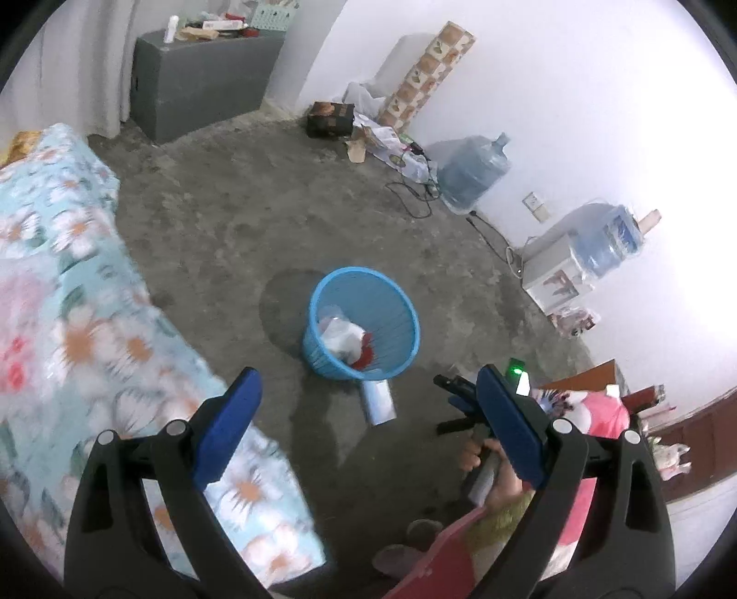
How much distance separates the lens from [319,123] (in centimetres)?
109.3

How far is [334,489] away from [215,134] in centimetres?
130.5

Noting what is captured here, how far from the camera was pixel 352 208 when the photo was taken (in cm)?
104.6

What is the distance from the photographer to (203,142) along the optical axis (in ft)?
2.804

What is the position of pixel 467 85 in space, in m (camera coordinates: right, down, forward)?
(0.503, -1.071, 1.102)

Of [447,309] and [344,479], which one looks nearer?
[344,479]

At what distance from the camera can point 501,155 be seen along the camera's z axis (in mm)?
1171

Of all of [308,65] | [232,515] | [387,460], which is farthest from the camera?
[308,65]

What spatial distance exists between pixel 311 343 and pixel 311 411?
189mm

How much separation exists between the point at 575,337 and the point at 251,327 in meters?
1.926

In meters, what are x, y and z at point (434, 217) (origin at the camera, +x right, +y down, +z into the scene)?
(0.308, -0.358, 1.289)

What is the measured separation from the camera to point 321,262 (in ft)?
2.853

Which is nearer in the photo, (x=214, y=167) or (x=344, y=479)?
(x=344, y=479)

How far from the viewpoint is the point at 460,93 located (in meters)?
1.151

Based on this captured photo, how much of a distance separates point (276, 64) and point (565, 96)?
142.4 cm

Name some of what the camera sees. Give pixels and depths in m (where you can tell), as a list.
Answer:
- blue-and-white box [379, 400]: 0.703 m
- blue mesh waste basket [396, 300]
- cable [415, 198]
- grey cabinet [198, 79]: 0.650 m
- floral cover [69, 300]

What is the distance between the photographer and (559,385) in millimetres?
928

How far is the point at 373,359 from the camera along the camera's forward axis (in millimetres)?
706
